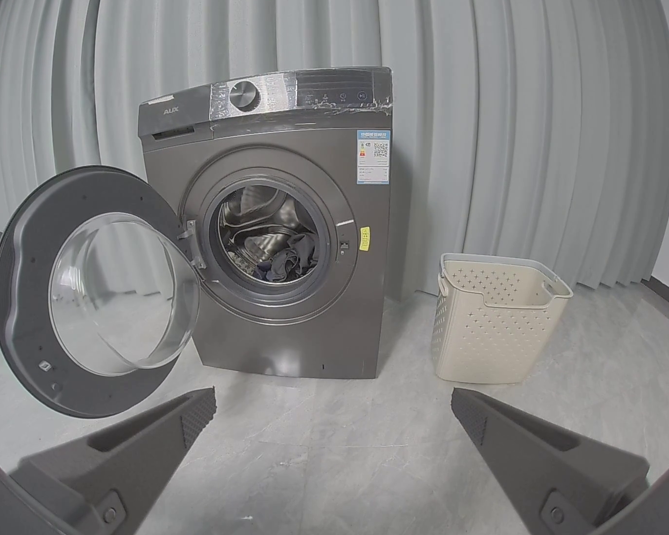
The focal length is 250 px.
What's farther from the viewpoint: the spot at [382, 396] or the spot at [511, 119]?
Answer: spot at [511, 119]
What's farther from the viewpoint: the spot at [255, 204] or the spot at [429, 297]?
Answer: spot at [429, 297]
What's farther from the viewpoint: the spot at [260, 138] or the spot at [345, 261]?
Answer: spot at [345, 261]
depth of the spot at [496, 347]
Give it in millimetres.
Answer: 654
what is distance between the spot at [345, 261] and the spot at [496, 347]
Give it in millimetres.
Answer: 515
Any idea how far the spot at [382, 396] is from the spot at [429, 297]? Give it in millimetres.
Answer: 645
